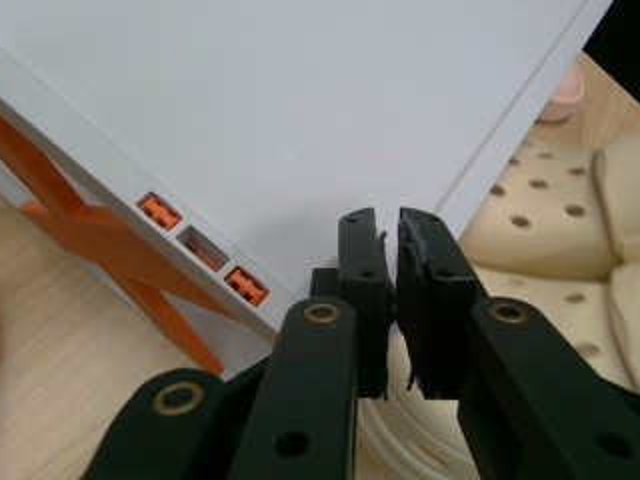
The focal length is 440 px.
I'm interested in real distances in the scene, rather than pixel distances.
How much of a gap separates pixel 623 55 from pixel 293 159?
2.074 feet

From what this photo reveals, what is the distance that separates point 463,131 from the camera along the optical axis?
13.0 cm

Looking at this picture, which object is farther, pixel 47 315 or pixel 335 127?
pixel 47 315

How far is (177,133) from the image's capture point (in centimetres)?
10.1

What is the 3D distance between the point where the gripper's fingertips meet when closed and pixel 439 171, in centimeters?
2.7

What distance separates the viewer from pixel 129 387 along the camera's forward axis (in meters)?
0.241

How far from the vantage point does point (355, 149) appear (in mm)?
111

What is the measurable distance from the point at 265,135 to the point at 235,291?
1.52 inches

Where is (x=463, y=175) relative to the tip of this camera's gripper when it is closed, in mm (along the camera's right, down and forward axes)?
(23, -20, 7)

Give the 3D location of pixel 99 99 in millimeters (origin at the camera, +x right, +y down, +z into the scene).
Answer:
(-48, -31, 97)

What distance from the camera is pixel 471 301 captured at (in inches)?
2.99

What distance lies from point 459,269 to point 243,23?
0.087 metres

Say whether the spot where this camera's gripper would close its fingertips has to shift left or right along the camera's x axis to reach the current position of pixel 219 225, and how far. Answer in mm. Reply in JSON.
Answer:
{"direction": "left", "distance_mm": 38}

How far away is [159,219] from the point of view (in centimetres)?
10.2

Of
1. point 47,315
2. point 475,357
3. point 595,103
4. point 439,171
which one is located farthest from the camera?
point 595,103

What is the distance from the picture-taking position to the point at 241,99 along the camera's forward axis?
0.106 meters

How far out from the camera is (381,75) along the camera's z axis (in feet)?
0.417

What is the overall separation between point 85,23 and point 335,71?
0.201 ft

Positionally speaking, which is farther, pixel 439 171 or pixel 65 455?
pixel 65 455

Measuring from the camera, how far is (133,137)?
0.098 metres

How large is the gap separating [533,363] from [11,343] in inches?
10.36

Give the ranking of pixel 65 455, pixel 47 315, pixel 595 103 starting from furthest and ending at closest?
pixel 595 103
pixel 47 315
pixel 65 455

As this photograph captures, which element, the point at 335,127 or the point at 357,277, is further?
the point at 335,127

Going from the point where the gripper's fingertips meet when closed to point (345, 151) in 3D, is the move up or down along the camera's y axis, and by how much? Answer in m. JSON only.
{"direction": "up", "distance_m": 0.025}

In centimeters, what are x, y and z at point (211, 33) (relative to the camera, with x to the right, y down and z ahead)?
(-2.7, -5.2, 11.1)

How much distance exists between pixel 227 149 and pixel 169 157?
20 mm

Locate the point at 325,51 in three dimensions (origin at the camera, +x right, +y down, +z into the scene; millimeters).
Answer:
(2, -54, 123)
